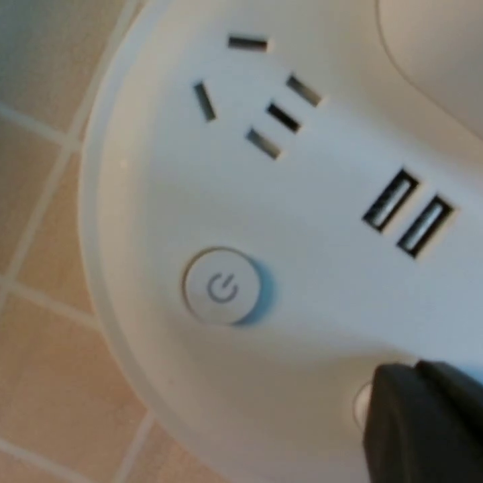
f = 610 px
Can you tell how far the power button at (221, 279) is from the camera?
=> Roughly 12.2 centimetres.
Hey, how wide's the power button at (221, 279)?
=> Roughly 1.5 centimetres.
